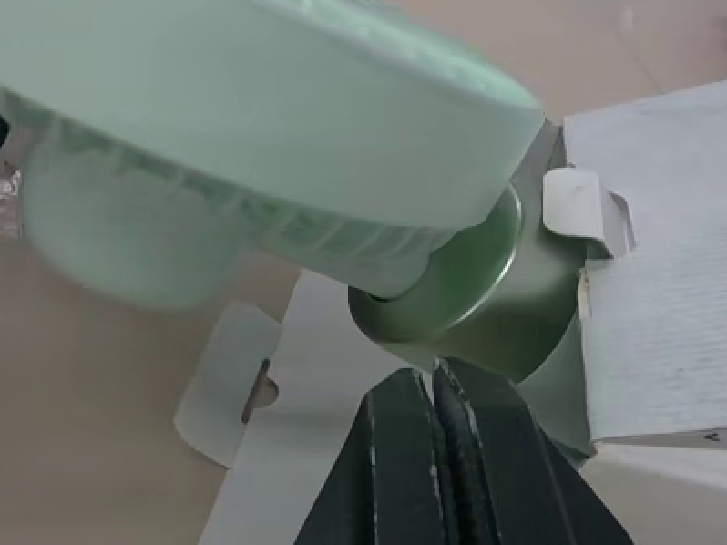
### which is deeper the spot at pixel (314,544) or the spot at pixel (181,405)
the spot at pixel (181,405)

### how much further is the spot at pixel (609,37) than the spot at pixel (414,542) from the cam
Use centimeters.
56.3 cm, approximately.

### Give me the range from the camera to the spot at pixel (223,542). Use centimeters.
Maybe 23.1 cm.

